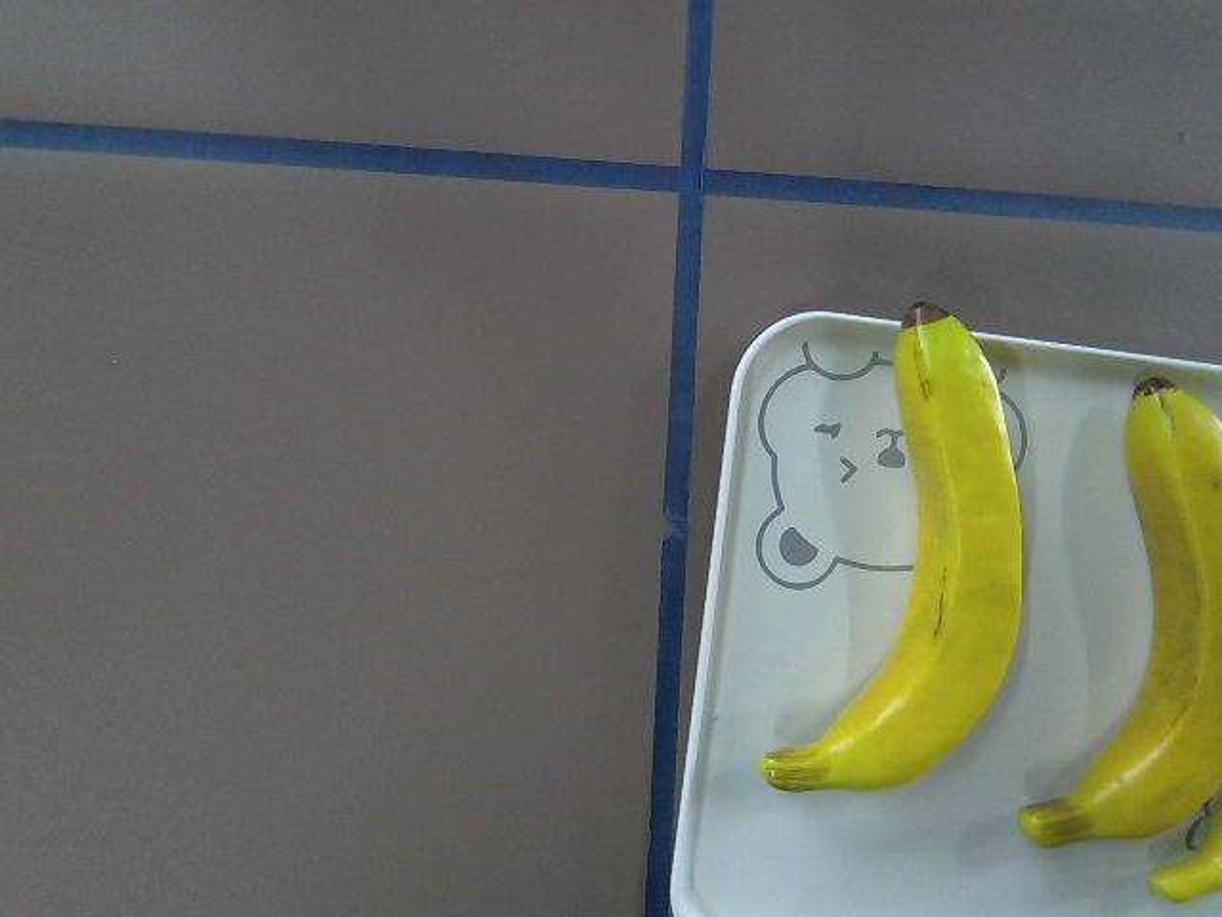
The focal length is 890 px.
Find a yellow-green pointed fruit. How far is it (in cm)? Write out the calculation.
Location: (940, 679)
Edge pixels: (861, 788), (994, 376)
Size in the image = √((994 − 861)² + (788 − 376)²) = 433 px
Real size ≈ 16.5 cm
Depth = focal length × real size / size in the image = 890 × 16.5 / 433 = 33.9 cm
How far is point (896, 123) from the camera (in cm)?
35.3
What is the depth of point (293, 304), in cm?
33.4
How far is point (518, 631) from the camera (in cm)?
35.1
